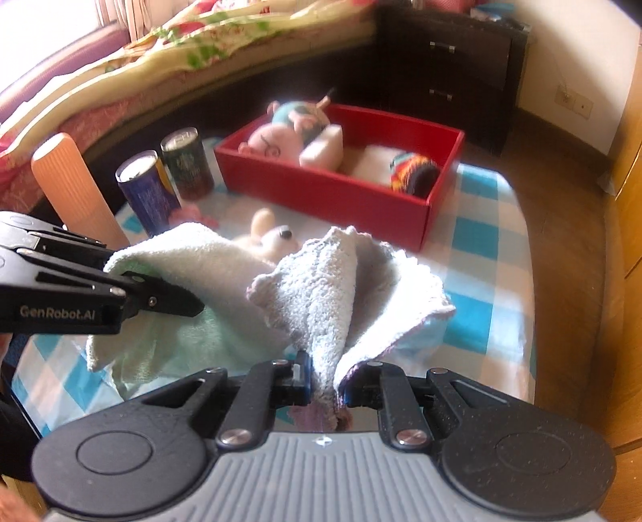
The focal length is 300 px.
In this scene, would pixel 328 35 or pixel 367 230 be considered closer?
pixel 367 230

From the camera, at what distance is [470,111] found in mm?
831

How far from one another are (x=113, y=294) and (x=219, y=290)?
51 millimetres

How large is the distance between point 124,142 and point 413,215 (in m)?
0.597

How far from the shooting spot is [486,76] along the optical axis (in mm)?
687

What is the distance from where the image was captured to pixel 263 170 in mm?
328

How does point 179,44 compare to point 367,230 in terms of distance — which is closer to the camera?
point 367,230

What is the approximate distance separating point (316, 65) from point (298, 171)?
0.701 metres

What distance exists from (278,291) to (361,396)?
60 mm

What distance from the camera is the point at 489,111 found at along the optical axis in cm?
77.4

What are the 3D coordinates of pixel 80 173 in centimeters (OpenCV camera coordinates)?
(-25.2, -10.9, 21.9)

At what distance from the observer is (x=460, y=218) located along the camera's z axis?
12.89 inches

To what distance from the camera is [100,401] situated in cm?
22.0

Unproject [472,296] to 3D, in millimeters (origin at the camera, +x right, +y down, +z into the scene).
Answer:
(145, 17, 266)

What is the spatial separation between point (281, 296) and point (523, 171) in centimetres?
105.8

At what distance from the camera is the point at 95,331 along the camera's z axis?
0.085 m

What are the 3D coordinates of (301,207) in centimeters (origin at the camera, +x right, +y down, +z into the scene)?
(-2.5, -8.4, 34.7)

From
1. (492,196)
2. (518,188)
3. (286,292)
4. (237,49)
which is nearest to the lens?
(286,292)

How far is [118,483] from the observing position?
0.034m

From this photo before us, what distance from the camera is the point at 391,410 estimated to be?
0.065 meters

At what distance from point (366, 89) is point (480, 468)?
3.988 feet

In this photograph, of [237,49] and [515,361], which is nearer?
[515,361]

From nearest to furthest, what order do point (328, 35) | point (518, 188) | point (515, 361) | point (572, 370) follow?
point (515, 361)
point (572, 370)
point (328, 35)
point (518, 188)
